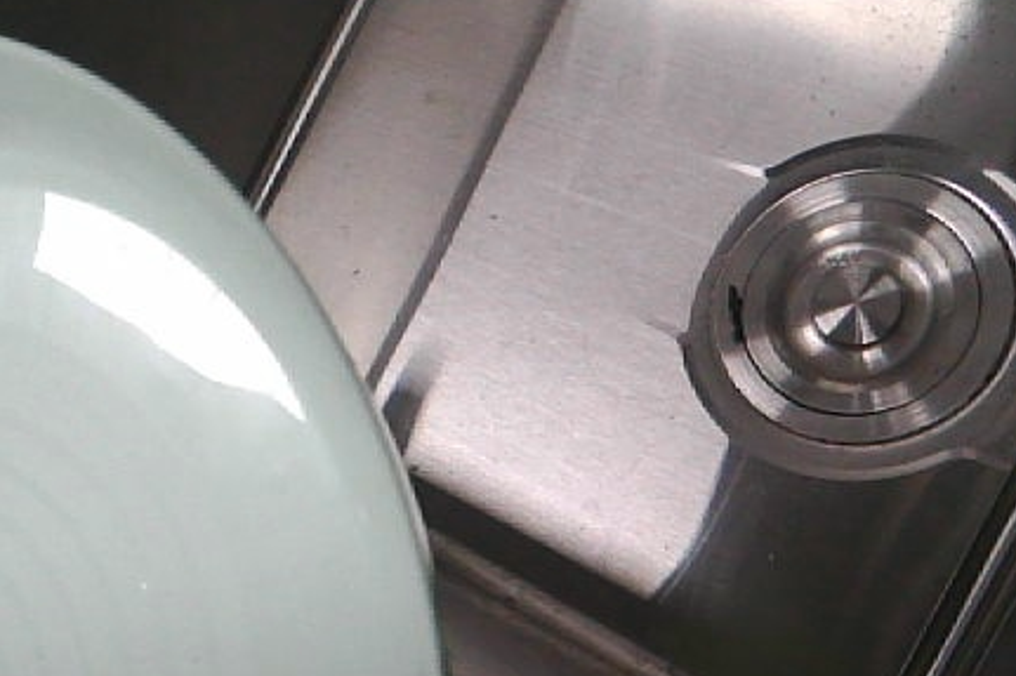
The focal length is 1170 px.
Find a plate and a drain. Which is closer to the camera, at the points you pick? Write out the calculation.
Plate: at (62, 585), depth ≈ 16.3 cm
Drain: at (868, 295), depth ≈ 45.5 cm
Compare the depths: 16.3 < 45.5
Answer: plate
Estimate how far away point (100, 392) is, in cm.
16.1
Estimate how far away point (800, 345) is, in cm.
46.3
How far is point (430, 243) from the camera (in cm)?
53.1
